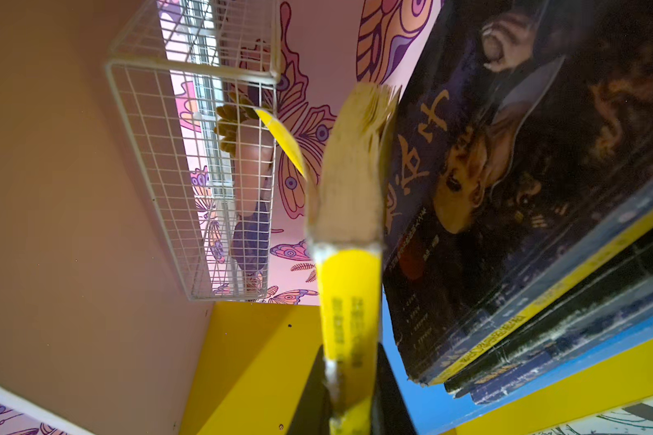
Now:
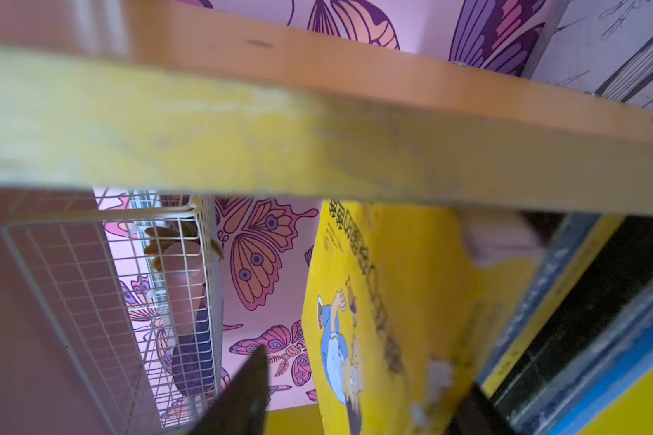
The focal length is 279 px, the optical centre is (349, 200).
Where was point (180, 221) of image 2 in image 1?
[261, 88]
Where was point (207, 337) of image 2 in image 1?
[267, 218]
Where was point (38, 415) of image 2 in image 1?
[134, 250]
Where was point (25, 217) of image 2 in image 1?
[126, 56]
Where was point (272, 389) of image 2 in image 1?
[302, 292]
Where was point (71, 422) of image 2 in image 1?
[155, 266]
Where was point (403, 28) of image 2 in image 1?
out of view
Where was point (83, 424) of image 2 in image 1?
[163, 272]
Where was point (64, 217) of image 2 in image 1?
[158, 63]
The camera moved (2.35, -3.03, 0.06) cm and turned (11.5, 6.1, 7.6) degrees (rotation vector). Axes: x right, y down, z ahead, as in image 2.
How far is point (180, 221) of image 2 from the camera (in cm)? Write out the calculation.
Match in image 1: (261, 88)
Lens distortion: small, but non-square pixels can throw off triangulation
Depth ≈ 16.0 cm
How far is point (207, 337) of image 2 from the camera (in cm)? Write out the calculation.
Match in image 1: (267, 218)
Lens distortion: small, but non-square pixels can throw off triangulation
Depth ≈ 22.2 cm
